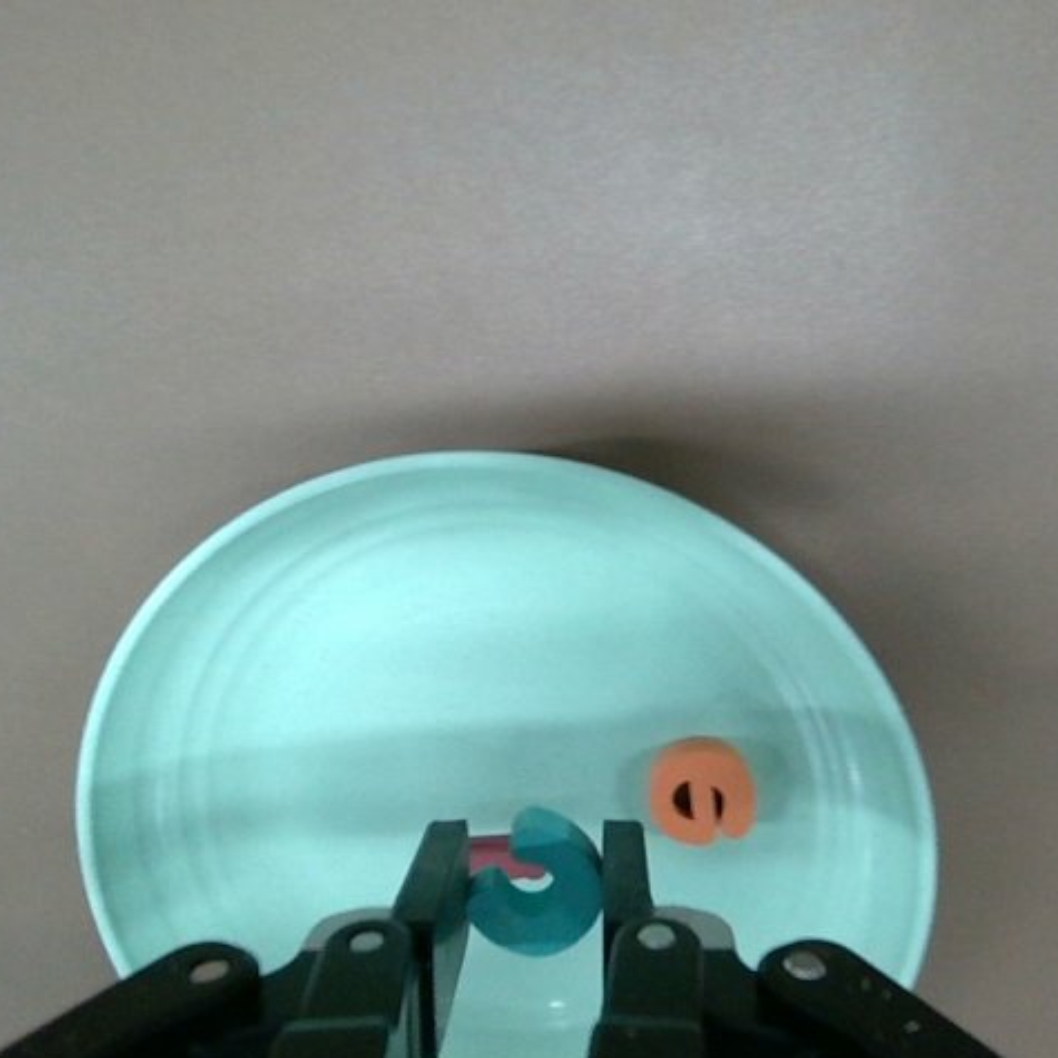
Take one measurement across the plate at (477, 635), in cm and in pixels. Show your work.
True size: about 17.9 cm
Opposite edges: (93, 709), (906, 721)
Size in the image = sqrt((906 - 93)^2 + (721 - 709)^2) = 813 px
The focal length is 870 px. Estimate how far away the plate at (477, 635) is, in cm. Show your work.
Depth = focal length * true size / size in the image = 870 * 17.9 / 813 = 19.2 cm
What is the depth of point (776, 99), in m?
0.179
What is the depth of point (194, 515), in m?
0.211
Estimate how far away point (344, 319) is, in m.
0.197
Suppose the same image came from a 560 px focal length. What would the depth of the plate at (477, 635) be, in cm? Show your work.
Depth = focal length * true size / size in the image = 560 * 17.9 / 813 = 12.3 cm
